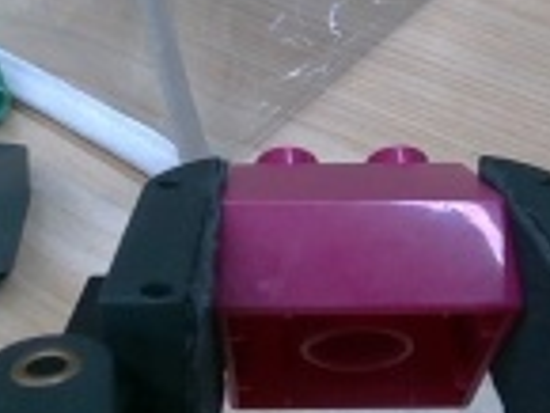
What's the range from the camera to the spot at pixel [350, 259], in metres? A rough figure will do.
It's roughly 0.09 metres from the lens.
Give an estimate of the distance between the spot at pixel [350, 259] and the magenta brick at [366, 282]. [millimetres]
Roughly 3 millimetres.
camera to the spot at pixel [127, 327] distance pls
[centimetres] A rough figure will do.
That's 7 centimetres.
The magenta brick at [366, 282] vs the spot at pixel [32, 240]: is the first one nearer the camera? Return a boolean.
True
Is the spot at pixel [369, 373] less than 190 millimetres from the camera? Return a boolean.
True
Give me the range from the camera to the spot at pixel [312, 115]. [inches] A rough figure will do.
It's roughly 9 inches from the lens.
